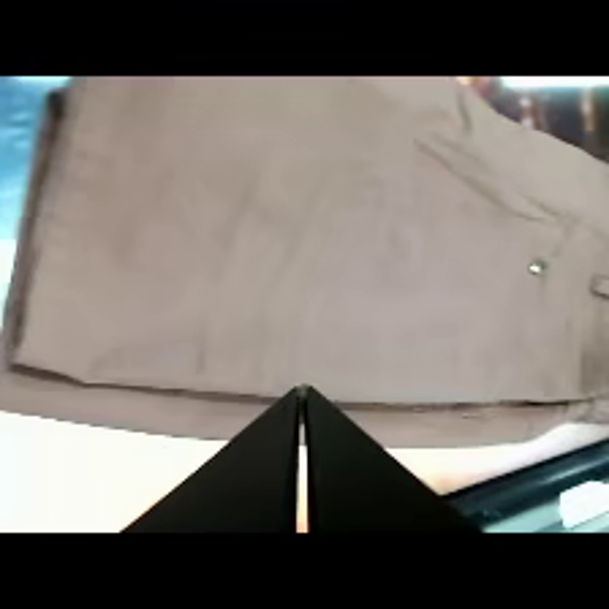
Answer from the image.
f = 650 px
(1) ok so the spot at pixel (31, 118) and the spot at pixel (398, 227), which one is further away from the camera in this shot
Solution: spot at pixel (398, 227)
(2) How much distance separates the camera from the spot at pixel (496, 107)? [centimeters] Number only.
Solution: 38.4
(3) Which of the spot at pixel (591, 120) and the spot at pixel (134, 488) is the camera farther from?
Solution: spot at pixel (591, 120)
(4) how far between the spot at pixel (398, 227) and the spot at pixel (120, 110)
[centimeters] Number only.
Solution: 15.5
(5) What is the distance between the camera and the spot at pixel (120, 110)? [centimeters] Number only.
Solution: 29.3
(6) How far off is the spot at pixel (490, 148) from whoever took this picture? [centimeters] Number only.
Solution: 37.8
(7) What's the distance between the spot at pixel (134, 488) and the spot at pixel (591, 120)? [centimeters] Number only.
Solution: 35.4
